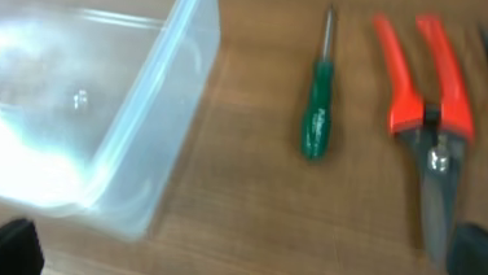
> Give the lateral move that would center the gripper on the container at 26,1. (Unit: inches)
8 left
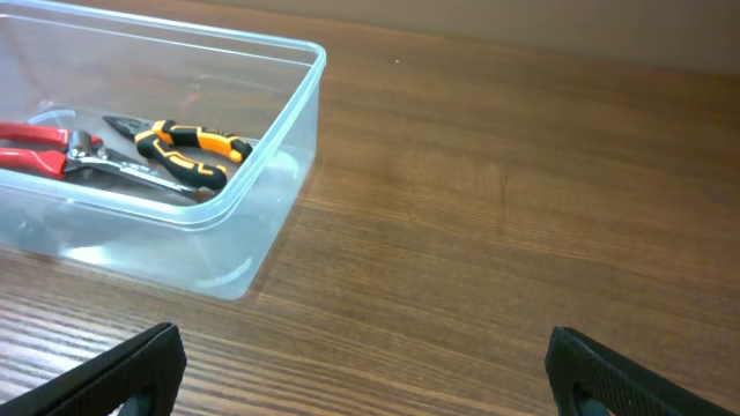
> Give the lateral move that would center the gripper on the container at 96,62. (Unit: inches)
10 left
